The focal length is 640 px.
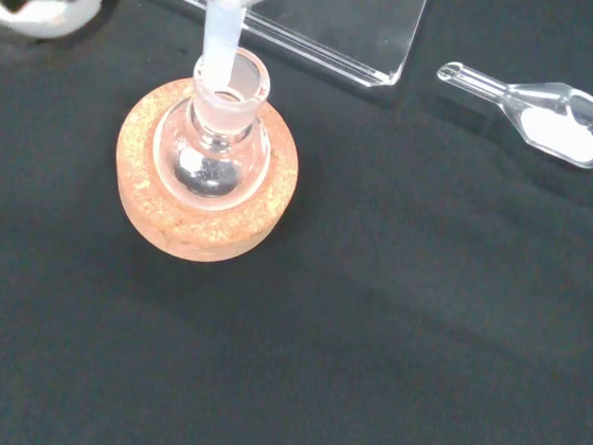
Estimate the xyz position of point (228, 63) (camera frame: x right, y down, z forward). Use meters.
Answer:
(-0.023, -0.053, 0.214)

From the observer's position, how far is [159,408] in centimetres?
27.1

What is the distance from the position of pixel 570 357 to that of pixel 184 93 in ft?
0.74

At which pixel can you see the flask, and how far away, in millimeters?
(211, 150), 255 millimeters

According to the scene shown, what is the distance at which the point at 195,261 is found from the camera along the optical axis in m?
0.29

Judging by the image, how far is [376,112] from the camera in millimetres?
342

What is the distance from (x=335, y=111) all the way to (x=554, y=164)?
0.414ft

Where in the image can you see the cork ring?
[207, 226]

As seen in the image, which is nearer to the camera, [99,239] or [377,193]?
[99,239]

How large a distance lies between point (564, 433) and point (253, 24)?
0.837ft

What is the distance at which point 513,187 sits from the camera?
34.9 cm

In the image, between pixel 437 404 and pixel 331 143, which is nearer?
pixel 437 404

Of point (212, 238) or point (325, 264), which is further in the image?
point (325, 264)

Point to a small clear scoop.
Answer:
(537, 111)

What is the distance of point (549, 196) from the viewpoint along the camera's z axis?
1.158ft

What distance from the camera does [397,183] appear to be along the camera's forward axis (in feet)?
1.09

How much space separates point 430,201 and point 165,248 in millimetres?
137

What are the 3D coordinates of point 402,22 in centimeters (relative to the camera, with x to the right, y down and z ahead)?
(5.9, -11.1, 36.3)

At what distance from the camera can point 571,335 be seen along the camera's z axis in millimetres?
330

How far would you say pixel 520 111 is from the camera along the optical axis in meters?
0.35
